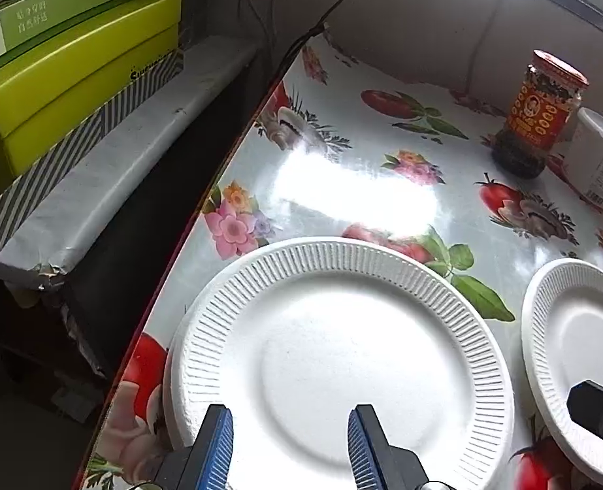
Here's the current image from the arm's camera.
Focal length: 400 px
Operator: Which has the lower depth value, the surface at (585, 413) or the surface at (277, 447)?
1: the surface at (585, 413) 2: the surface at (277, 447)
Robot: 1
Operator: How much distance separates the camera from the surface at (475, 145)?
1: 0.848 meters 2: 0.418 meters
Robot: 2
Operator: how far is the surface at (172, 407) from the surface at (279, 92) in real life
1: 0.070 meters 2: 0.138 meters 3: 0.035 meters 4: 0.273 meters
Robot: 4
Operator: Length of the straight line joining the surface at (585, 413) and the surface at (277, 447)?
1: 0.139 meters 2: 0.265 meters
Robot: 1
